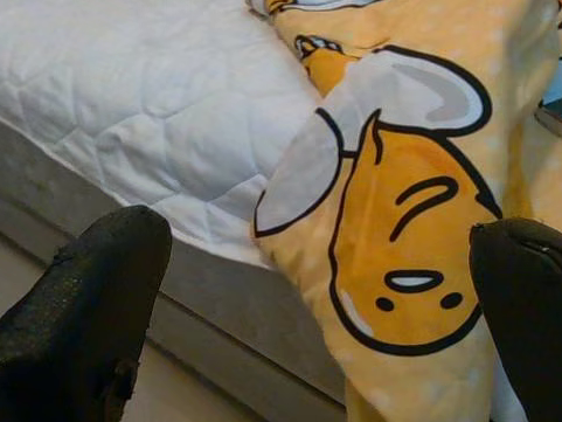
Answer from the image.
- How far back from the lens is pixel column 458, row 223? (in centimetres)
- About 26.1 cm.
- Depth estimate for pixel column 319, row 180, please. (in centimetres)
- About 36.3 cm.
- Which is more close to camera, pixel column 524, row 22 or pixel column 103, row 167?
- Pixel column 524, row 22.
